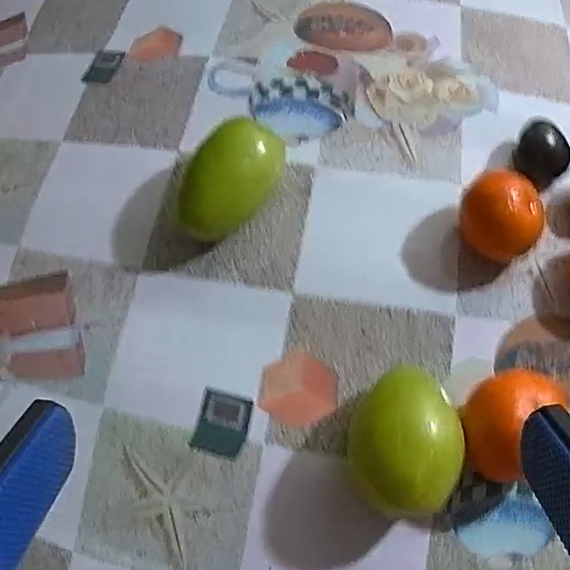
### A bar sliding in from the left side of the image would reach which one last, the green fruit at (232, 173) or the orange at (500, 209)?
the orange

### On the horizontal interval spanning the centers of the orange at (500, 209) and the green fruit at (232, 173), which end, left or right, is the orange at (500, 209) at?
right

